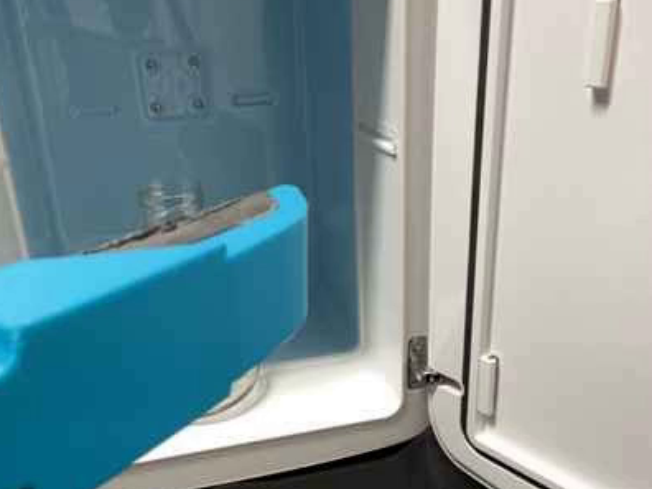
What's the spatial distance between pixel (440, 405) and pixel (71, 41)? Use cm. About 34.6 cm
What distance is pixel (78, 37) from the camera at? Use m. About 0.504 m
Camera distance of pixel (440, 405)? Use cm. About 40.7 cm
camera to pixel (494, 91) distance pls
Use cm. About 33.3 cm
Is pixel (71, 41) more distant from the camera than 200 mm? Yes
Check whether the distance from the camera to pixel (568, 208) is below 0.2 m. No
